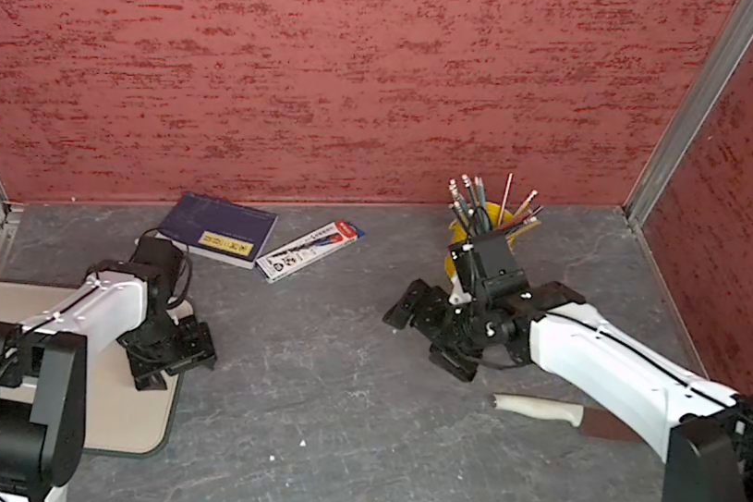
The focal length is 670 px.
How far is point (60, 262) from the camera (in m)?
1.147
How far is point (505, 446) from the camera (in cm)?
94.4
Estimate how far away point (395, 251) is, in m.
1.172
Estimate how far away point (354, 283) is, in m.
1.132
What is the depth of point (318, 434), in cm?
95.3
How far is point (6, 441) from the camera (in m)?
0.534
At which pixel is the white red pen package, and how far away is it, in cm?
(325, 240), 116.2 cm
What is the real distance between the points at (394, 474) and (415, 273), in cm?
36.0
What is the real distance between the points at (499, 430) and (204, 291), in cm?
50.7
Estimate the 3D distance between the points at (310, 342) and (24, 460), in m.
0.575
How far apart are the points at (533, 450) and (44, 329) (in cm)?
69.3
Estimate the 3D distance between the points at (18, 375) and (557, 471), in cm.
72.3
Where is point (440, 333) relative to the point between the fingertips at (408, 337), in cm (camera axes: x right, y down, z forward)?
1.9, -1.7, -10.7
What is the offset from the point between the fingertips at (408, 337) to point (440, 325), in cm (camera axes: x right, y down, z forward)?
1.9, -2.6, -10.8
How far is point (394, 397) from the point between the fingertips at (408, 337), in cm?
11.6
